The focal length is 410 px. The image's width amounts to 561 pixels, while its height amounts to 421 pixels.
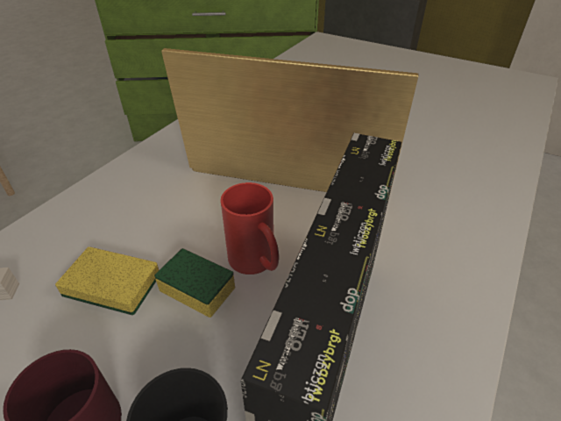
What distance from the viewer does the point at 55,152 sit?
1918mm

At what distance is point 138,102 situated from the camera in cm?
179.1

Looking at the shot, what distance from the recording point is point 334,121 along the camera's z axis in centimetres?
59.2

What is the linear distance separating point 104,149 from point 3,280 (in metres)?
1.546

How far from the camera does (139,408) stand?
364 mm

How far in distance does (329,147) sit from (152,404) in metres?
0.421

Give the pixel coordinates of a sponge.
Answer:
(109, 280)

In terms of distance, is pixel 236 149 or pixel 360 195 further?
pixel 236 149

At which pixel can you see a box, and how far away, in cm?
(323,293), 29.1 cm

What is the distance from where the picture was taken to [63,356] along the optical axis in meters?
0.392

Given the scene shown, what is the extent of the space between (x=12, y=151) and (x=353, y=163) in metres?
2.036

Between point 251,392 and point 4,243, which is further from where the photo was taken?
point 4,243

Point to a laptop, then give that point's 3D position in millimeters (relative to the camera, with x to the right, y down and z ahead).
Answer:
[280,114], at (1, -143, 606)

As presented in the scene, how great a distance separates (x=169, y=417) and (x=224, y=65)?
0.444 meters

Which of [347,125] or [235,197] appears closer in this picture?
[235,197]

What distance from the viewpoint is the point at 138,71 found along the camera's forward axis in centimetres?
171.0

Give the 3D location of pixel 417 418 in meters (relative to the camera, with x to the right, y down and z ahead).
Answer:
(0.142, 0.215, 0.420)

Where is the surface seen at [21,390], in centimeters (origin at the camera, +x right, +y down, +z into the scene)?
(-23.9, 16.6, 37.4)

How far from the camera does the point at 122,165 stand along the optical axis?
75.9cm

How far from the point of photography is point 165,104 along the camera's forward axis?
5.931ft
